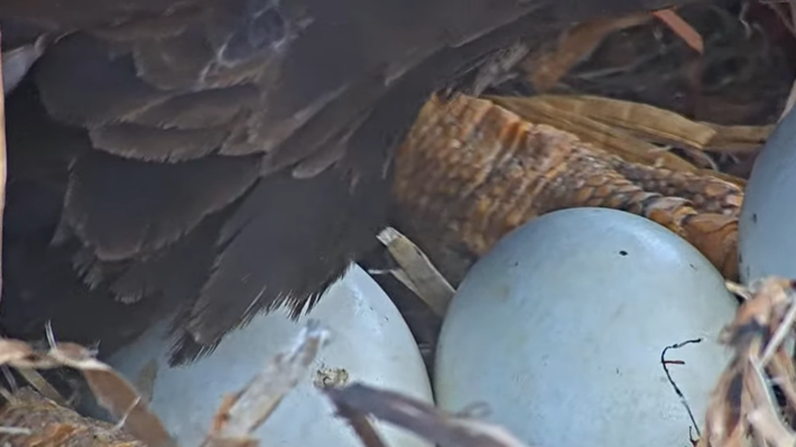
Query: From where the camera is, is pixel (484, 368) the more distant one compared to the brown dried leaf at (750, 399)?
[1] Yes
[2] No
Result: [1] Yes
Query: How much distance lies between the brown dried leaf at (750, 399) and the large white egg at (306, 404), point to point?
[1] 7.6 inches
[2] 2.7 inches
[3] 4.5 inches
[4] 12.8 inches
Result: [3] 4.5 inches
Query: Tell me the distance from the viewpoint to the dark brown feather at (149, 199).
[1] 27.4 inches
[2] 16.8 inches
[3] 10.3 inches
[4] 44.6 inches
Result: [2] 16.8 inches
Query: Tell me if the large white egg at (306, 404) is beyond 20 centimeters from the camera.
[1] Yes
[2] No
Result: [1] Yes
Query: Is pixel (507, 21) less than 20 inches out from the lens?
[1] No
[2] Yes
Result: [2] Yes
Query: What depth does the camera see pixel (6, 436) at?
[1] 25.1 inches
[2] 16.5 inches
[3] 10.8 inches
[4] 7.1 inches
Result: [2] 16.5 inches
